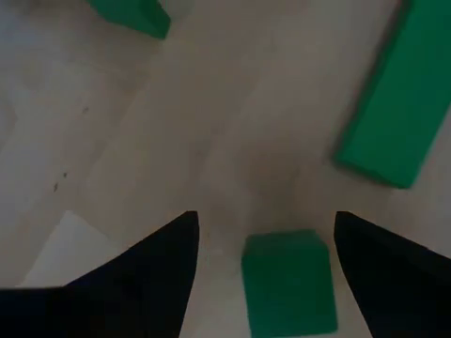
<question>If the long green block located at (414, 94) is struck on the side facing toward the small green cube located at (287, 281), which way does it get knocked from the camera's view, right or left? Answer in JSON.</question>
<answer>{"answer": "right"}</answer>
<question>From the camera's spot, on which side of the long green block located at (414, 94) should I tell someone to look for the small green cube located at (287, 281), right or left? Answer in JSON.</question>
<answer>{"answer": "left"}</answer>
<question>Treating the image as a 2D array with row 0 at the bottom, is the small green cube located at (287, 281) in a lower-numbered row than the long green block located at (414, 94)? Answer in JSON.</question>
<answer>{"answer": "yes"}</answer>
